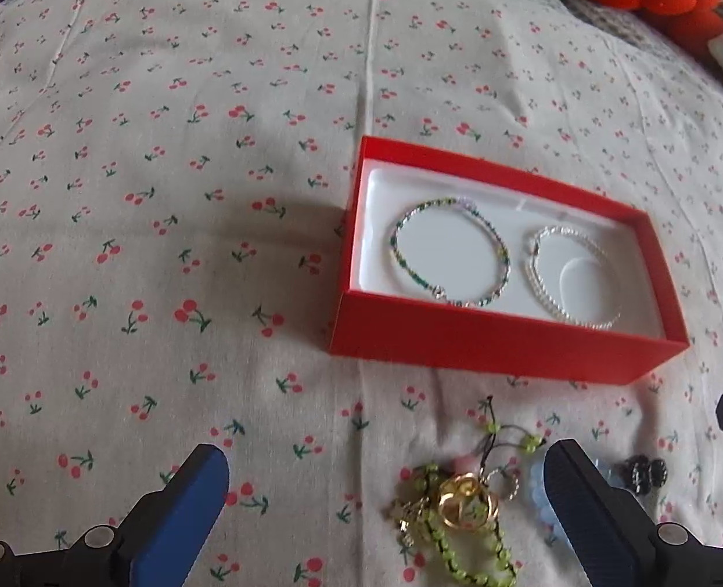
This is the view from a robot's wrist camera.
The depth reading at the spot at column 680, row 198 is 31.9 centimeters.
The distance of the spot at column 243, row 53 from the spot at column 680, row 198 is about 41.6 centimeters.
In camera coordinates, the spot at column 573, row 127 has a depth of 33.1 centimeters.
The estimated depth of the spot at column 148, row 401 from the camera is 16.8 centimeters.
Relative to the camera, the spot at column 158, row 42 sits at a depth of 29.5 centimeters.
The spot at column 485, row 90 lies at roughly 32.2 centimeters from the camera.
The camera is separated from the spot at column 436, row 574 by 15.2 centimeters.
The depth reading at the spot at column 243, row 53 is 30.3 centimeters.
